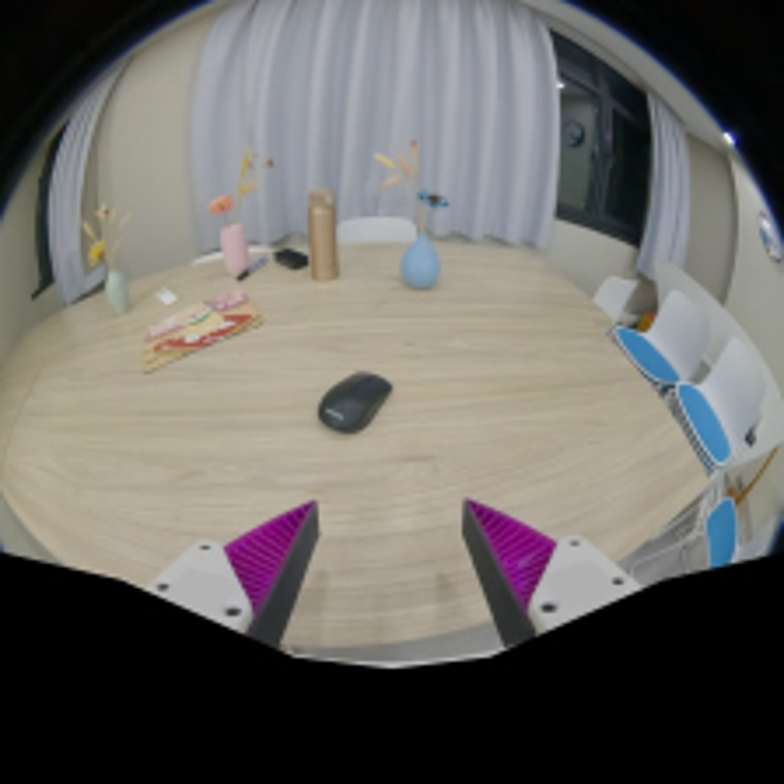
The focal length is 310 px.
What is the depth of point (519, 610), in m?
0.07
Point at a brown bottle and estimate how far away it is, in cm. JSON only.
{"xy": [323, 236], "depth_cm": 59.9}
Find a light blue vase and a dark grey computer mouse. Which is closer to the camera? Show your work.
Light blue vase: at (421, 257), depth ~ 59.5 cm
Dark grey computer mouse: at (355, 400), depth ~ 35.5 cm
Comparison: 35.5 < 59.5
Closer to the camera: dark grey computer mouse
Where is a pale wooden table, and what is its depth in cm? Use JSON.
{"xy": [211, 456], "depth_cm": 31.2}
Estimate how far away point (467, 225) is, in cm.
127.5
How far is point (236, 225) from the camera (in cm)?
61.3
